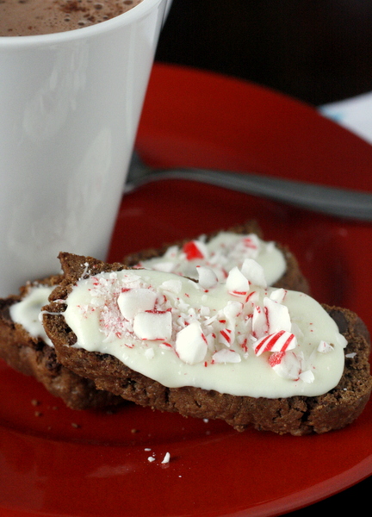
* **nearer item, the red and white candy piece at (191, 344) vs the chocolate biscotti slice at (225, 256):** The red and white candy piece.
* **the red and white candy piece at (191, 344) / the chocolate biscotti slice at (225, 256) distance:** 7.1 cm.
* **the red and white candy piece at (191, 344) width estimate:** 0.9 cm.
